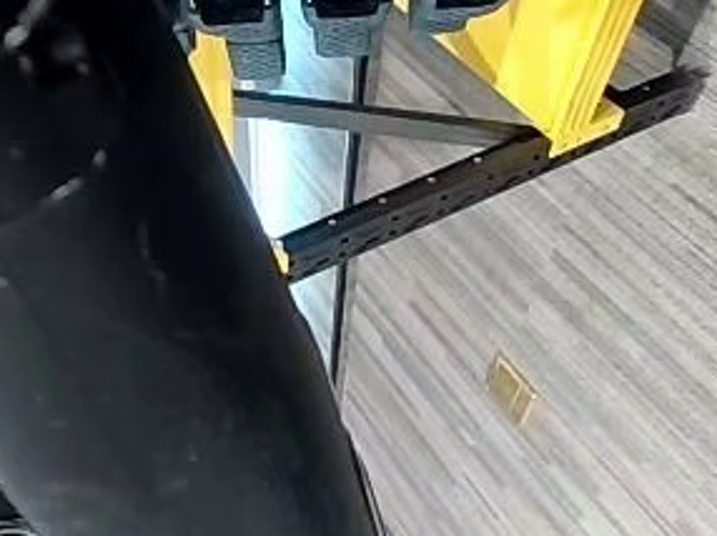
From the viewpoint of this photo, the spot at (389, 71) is 125.5 centimeters away.
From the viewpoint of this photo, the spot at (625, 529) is 123.2 centimeters away.
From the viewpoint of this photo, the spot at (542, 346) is 123.9 centimeters away.
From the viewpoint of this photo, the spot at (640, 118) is 86.7 centimeters away.
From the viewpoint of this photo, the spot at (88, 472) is 6.4 centimeters away.
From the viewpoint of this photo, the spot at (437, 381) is 154.5 centimeters away.
